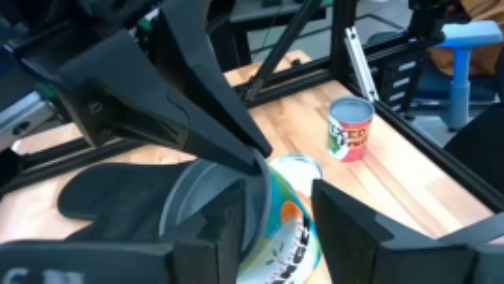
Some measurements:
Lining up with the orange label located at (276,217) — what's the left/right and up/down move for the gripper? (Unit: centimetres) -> 0.2 left / 0.4 down
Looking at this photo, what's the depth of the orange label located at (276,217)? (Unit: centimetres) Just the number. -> 9.8
